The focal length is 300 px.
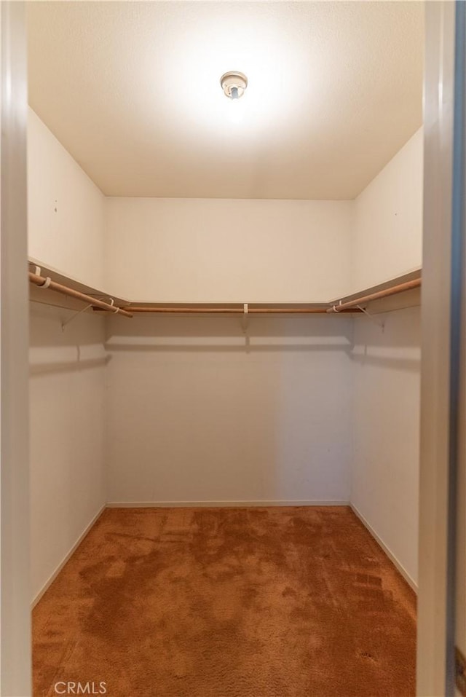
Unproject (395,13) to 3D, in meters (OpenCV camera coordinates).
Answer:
(0.59, -1.23, 1.10)

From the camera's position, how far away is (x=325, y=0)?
3.49 feet

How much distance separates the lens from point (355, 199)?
257 centimetres

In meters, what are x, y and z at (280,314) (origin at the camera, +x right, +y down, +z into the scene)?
(0.40, -0.28, 2.48)

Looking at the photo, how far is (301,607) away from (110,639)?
0.97 meters

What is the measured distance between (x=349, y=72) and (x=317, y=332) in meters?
1.71

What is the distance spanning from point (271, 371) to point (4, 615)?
7.39 ft

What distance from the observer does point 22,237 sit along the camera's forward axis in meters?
0.57

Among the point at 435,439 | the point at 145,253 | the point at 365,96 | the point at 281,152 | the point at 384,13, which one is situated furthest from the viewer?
the point at 145,253

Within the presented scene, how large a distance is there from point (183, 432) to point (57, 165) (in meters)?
2.11

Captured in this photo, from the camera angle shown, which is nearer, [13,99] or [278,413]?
[13,99]

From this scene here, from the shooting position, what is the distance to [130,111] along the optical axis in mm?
1569

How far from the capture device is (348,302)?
208cm

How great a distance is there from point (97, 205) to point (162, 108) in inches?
44.7

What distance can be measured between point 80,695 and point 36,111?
2709 mm

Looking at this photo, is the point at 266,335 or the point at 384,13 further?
the point at 266,335

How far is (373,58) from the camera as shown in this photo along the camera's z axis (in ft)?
4.17

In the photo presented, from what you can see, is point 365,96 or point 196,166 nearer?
point 365,96

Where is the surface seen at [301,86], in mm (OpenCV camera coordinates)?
(324, -1235, 1412)

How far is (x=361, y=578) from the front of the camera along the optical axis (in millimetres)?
1802

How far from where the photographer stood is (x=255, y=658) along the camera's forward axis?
1349 mm

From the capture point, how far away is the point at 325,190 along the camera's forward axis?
2426 millimetres

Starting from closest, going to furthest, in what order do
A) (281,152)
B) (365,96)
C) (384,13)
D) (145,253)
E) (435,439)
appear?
(435,439), (384,13), (365,96), (281,152), (145,253)
